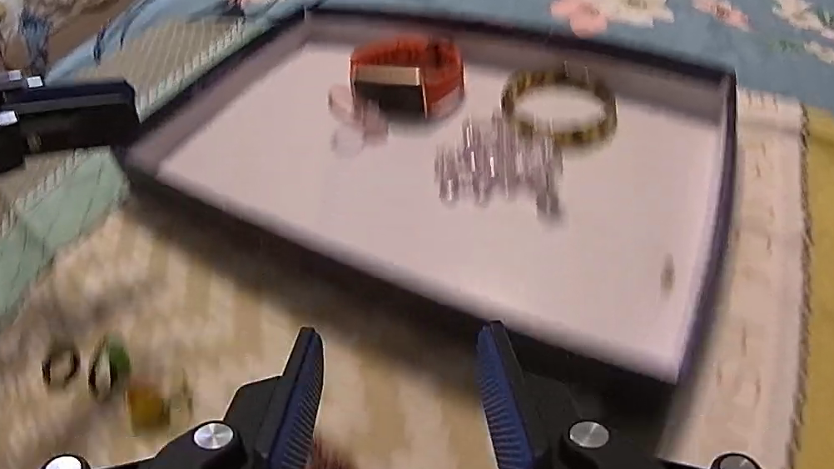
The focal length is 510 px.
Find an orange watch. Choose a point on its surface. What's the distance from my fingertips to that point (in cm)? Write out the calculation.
Where the fingertips would meet: pixel (400, 356), depth ≈ 12.9 cm
Orange watch: pixel (404, 76), depth ≈ 26.5 cm
Forward = object depth − fingertip depth = 26.5 − 12.9 = 13.6 cm
Right of the fingertips ≈ 0.3 cm
Down from the fingertips ≈ -11.0 cm
Total distance = √(forward² + right² + down²) = √(13.6² + 0.3² + (-11.0)²) = 17.5 cm
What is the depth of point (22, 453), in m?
0.162
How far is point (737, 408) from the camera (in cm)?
13.7
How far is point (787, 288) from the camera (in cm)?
16.2
